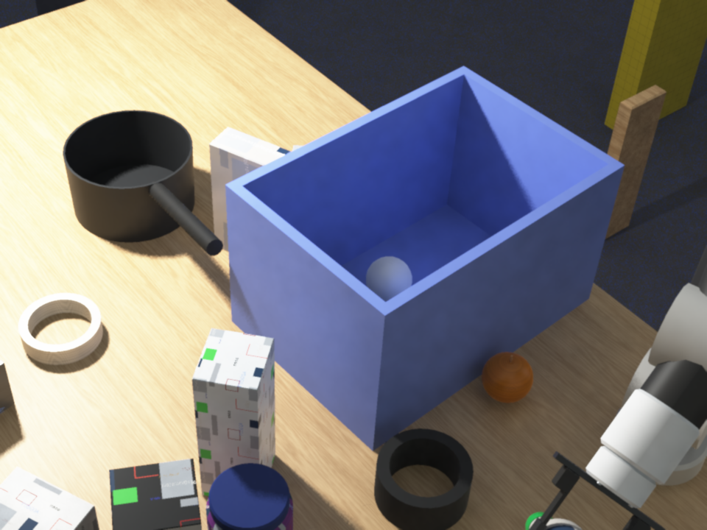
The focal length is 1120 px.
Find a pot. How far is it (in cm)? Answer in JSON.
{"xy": [132, 163], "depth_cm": 159.8}
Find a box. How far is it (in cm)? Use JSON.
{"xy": [234, 403], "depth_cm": 108.6}
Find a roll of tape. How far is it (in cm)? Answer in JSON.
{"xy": [426, 454], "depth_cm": 123.1}
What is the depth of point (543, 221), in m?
1.231
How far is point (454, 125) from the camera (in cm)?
146.9
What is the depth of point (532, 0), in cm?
365.0
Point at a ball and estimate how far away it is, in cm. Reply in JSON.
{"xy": [388, 277], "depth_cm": 134.5}
